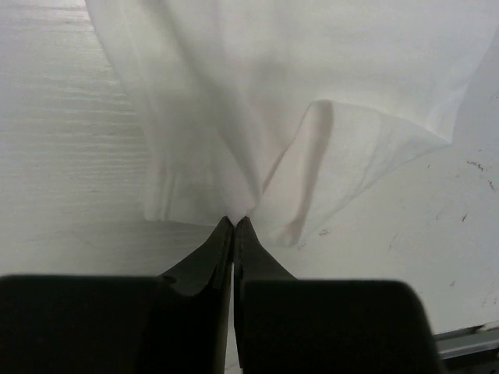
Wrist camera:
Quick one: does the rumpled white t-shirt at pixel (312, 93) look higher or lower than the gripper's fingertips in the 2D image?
Higher
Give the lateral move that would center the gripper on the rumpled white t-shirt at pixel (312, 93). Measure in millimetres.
Right by 35 millimeters
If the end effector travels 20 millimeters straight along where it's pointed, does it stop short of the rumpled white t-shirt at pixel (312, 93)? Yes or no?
Yes
